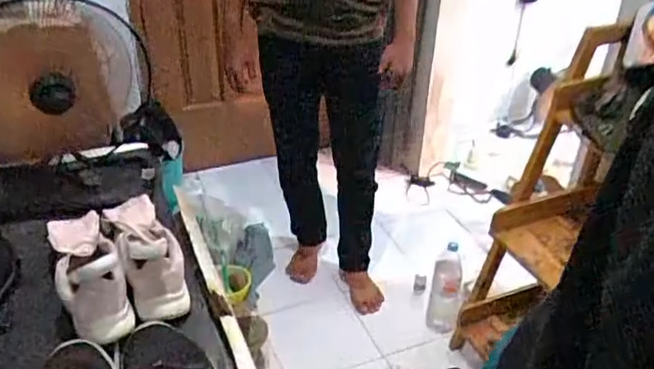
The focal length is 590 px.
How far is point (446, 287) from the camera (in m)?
1.661
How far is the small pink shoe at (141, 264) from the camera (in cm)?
92.6
